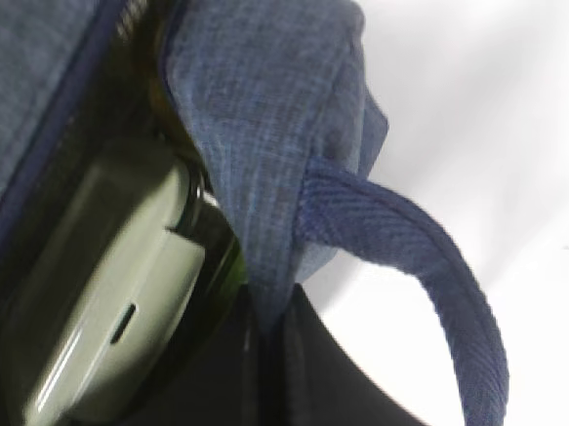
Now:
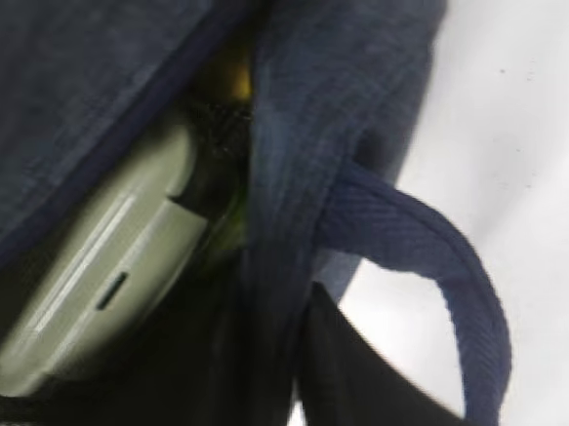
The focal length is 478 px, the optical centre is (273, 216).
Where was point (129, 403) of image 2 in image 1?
on the gripper
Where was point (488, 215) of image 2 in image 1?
out of view
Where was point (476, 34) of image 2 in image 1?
out of view
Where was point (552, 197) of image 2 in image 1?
out of view
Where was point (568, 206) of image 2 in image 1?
out of view
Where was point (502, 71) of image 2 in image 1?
out of view
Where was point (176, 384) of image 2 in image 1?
on the gripper
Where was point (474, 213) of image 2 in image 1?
out of view
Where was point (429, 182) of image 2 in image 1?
[555, 340]
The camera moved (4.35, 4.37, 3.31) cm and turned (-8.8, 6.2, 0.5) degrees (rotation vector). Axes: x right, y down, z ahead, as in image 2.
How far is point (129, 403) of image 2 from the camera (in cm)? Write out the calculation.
Match in image 1: it moves with the camera, so can't triangulate
Estimated depth: about 7.1 cm
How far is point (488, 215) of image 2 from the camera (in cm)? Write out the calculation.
Match in image 1: out of view, so can't triangulate
Estimated depth: about 26.5 cm
